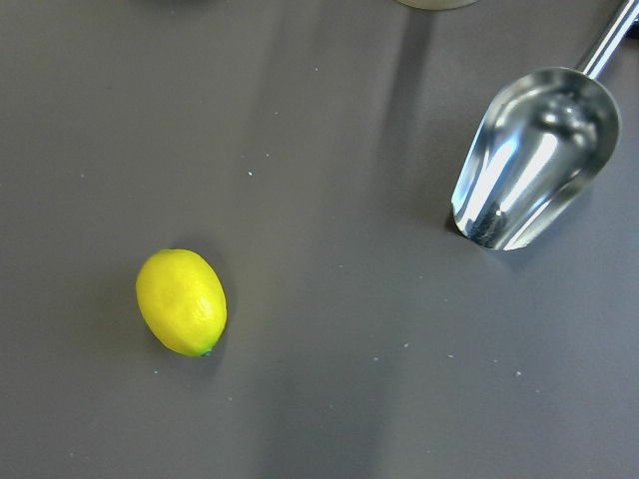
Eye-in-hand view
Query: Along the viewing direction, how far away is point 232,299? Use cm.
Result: about 40.1 centimetres
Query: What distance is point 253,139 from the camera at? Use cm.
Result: about 43.3 centimetres
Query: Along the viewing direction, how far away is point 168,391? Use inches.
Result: about 15.3 inches
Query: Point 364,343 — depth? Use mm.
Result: about 378 millimetres
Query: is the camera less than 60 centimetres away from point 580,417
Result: yes
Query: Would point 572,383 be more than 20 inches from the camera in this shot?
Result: no
